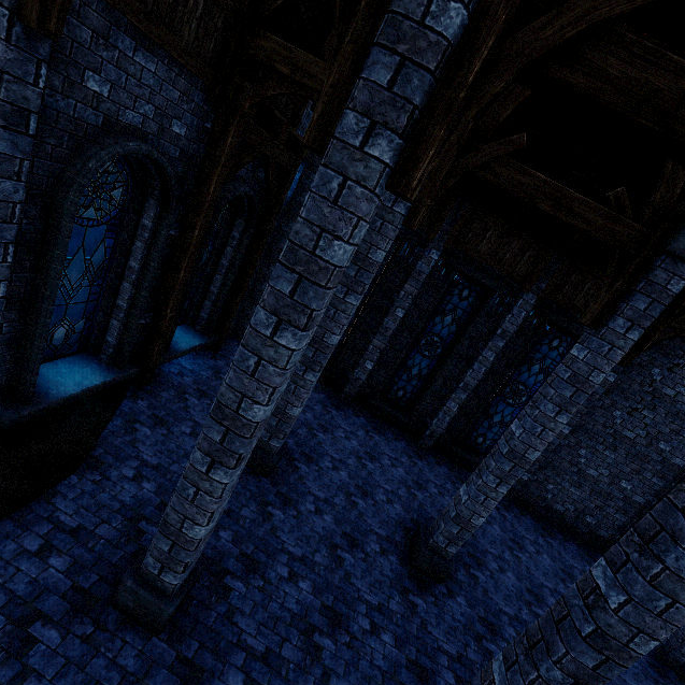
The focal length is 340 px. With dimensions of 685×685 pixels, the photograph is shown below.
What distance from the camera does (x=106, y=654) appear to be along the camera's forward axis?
147 inches

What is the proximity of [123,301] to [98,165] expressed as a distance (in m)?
2.68

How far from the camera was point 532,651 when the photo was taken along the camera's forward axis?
3.47 metres

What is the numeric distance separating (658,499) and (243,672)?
12178 mm

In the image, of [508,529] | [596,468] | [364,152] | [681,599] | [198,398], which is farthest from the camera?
[596,468]

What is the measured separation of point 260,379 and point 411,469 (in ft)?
26.5

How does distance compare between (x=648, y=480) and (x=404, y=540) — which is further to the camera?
(x=648, y=480)

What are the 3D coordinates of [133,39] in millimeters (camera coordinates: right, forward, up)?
(-2491, 4108, 3616)

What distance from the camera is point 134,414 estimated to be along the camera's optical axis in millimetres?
6813

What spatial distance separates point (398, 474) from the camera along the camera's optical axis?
30.8 ft

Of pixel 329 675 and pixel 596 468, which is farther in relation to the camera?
pixel 596 468

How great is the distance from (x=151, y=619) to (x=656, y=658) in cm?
1101

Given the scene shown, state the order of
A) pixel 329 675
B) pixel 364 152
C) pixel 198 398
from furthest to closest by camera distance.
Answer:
pixel 198 398, pixel 329 675, pixel 364 152

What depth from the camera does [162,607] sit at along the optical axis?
3.92m

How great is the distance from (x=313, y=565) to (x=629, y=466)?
999 cm

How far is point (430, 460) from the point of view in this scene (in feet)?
35.8

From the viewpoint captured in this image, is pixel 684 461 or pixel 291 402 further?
pixel 684 461

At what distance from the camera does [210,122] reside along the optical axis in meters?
5.80

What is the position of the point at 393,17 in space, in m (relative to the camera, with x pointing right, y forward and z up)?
(0.33, 2.27, 2.14)

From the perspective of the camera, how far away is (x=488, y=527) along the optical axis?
9.26 m

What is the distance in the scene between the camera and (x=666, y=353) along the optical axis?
9330 mm

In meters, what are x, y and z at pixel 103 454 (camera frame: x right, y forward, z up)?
(-4.01, 5.76, -1.88)

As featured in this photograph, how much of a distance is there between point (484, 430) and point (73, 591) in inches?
420
